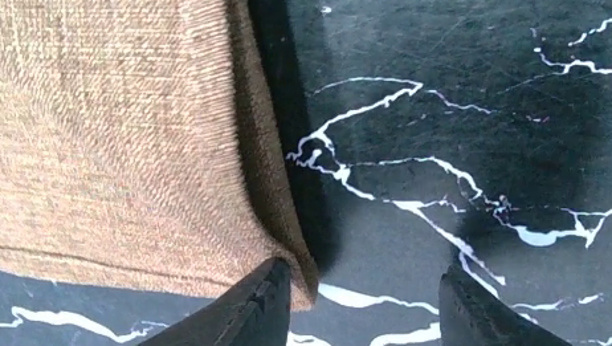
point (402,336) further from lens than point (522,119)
Yes.
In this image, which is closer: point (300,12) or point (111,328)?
point (300,12)
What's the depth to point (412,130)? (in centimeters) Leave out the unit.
13.5
